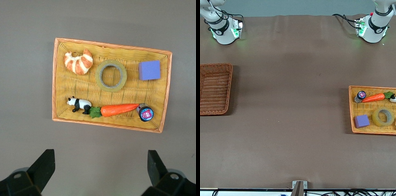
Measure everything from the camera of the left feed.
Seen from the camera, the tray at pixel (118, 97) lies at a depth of 60.6 centimetres.
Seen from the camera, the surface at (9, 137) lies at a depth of 66.7 centimetres.
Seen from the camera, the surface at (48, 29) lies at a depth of 60.4 centimetres.
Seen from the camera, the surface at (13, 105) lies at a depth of 65.0 centimetres.
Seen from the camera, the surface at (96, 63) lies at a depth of 60.1 centimetres.
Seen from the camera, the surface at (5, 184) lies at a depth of 10.6 centimetres.
